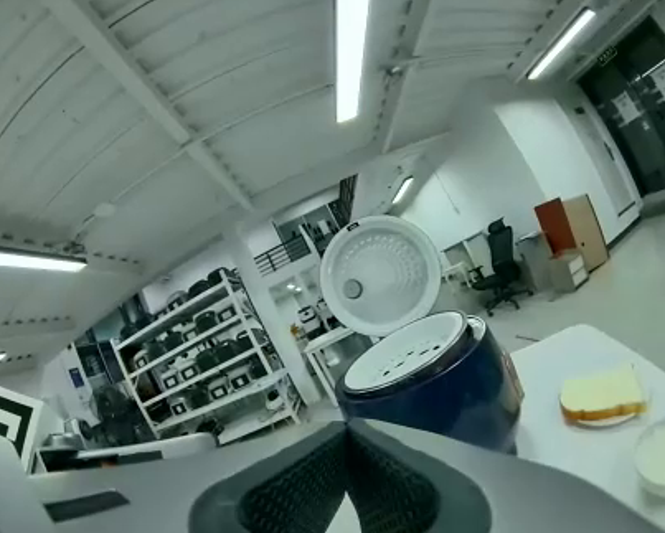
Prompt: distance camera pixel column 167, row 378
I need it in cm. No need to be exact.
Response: About 281 centimetres.

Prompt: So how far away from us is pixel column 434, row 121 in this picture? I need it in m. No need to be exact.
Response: About 3.42 metres.

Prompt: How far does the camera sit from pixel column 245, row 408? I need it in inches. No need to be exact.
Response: About 122 inches.

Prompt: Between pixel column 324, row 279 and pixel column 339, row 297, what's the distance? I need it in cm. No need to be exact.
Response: About 5 centimetres.

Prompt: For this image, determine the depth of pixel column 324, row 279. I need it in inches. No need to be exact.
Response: About 23 inches.

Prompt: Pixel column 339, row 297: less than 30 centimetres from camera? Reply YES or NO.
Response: NO.

